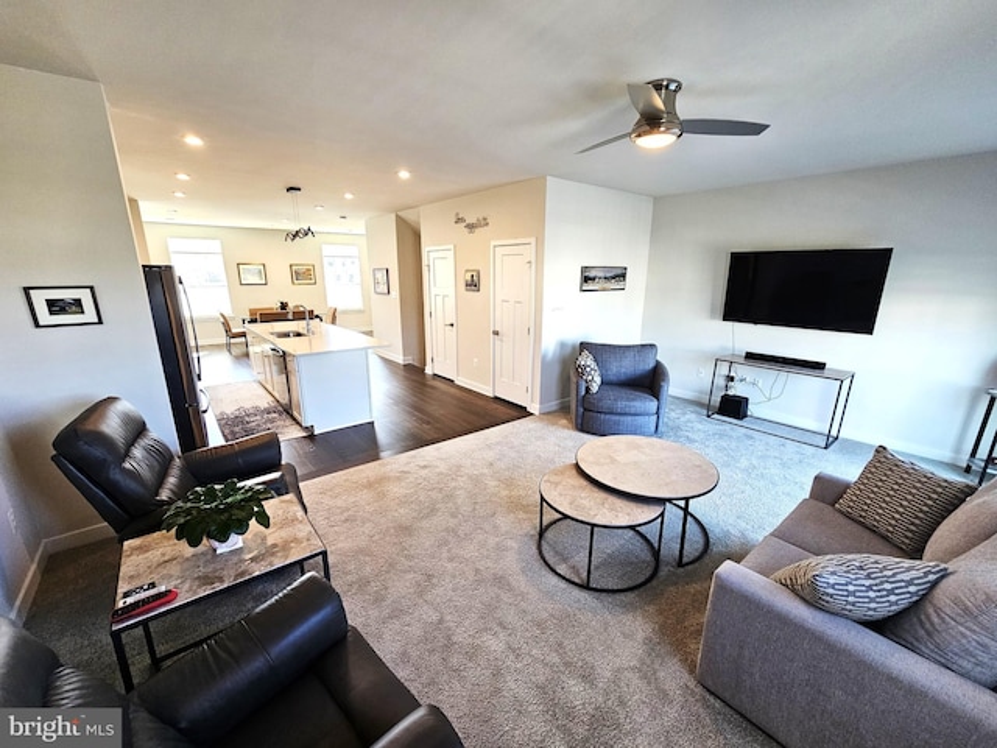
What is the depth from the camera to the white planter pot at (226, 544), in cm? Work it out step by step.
Edge pixels: (209, 544), (243, 536)
Actual size across the line of sight ≈ 14.5 cm
Apparent size = √((243 − 209)² + (544 − 536)²) = 35 px
Focal length ≈ 400 px
Depth = focal length × actual size / apparent size = 400 × 14.5 / 35 = 165.7 cm
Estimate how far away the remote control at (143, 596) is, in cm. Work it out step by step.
Edge pixels: (114, 609), (172, 591)
Actual size across the line of sight ≈ 22.0 cm
Apparent size = √((172 − 114)² + (609 − 591)²) = 61 px
Depth = focal length × actual size / apparent size = 400 × 22.0 / 61 = 144.3 cm
